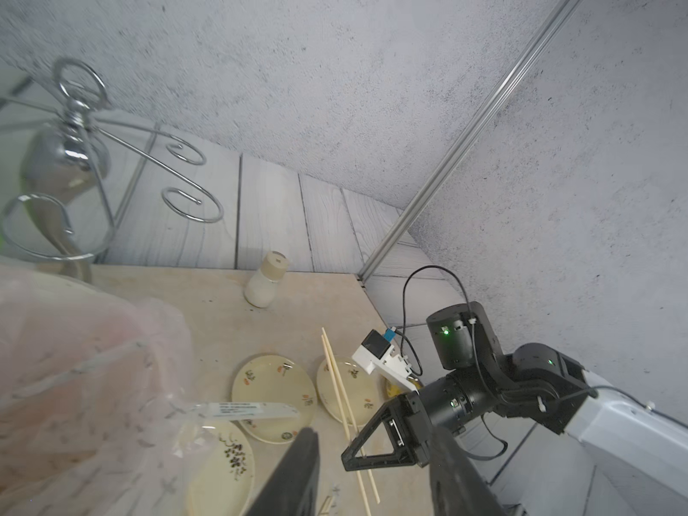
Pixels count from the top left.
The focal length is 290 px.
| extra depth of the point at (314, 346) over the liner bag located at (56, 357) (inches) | 17.1 |
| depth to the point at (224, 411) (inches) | 8.7 |
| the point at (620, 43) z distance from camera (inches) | 22.4 |
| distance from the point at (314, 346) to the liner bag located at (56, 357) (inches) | 18.5 |
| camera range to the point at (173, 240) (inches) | 22.6 |
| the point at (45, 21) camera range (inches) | 13.2 |
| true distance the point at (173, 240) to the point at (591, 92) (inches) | 35.7 |
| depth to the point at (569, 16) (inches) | 24.1 |
